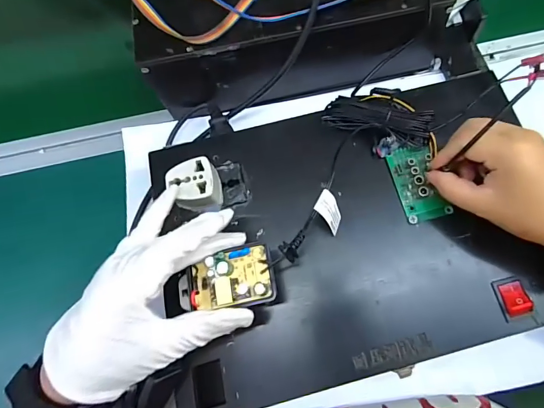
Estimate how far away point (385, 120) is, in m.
0.332
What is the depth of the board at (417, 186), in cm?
33.4
